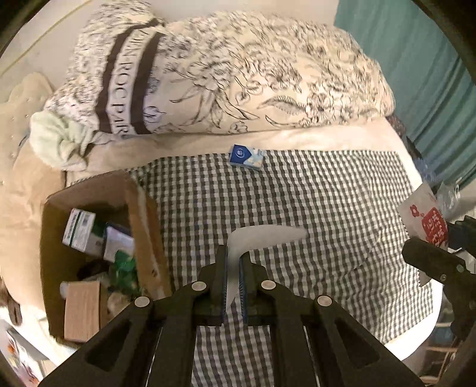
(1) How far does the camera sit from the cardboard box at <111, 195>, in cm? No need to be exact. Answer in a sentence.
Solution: The cardboard box at <111, 195> is at a depth of 27cm.
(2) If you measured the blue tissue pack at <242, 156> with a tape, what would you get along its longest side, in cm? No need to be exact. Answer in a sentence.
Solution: The longest visible dimension of the blue tissue pack at <242, 156> is 8cm.
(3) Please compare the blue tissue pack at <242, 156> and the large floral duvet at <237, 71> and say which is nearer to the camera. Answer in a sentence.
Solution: Measured from the camera, the closer of the blue tissue pack at <242, 156> and the large floral duvet at <237, 71> is the large floral duvet.
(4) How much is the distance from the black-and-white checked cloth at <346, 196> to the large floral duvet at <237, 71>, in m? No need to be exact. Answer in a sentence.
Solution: Between the black-and-white checked cloth at <346, 196> and the large floral duvet at <237, 71>, the distance is 0.36m.
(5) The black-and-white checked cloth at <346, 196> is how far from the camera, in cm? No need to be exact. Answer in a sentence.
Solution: The range from the camera to the black-and-white checked cloth at <346, 196> is 38cm.
